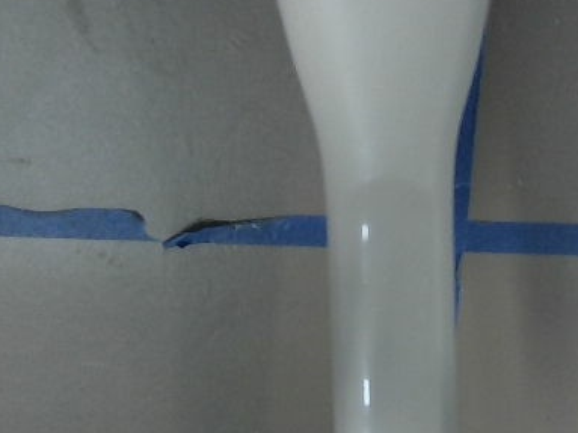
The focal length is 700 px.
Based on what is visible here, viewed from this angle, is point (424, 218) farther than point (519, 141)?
No

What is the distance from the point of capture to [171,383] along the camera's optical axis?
227mm

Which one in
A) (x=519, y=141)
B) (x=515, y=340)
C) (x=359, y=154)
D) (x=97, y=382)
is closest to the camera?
(x=359, y=154)

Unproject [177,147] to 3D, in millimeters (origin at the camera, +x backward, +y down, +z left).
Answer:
(-188, -18, 29)

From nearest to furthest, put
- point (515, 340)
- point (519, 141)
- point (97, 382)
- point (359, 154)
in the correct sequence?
point (359, 154)
point (519, 141)
point (515, 340)
point (97, 382)

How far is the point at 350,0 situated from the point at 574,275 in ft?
0.38

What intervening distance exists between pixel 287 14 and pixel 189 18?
0.06 meters

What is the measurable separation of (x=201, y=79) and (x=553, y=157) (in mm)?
92

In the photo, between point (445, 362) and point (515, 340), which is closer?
point (445, 362)

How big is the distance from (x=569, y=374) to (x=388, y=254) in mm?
114

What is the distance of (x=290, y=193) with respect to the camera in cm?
19.0

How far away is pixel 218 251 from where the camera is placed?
7.93 inches

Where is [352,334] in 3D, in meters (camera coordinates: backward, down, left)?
(-0.129, 0.022, -0.012)

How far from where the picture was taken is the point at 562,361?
20.5 centimetres

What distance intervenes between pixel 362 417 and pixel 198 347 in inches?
3.88

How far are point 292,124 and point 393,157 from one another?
2.51 inches

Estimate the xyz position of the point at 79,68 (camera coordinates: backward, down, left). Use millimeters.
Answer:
(-181, -37, 52)

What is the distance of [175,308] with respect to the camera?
0.21 metres

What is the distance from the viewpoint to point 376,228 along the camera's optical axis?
0.12 meters

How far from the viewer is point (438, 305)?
126 mm

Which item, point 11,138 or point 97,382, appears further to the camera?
point 97,382

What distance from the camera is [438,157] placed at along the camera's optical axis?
12.1cm

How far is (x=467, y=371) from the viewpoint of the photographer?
0.692 ft
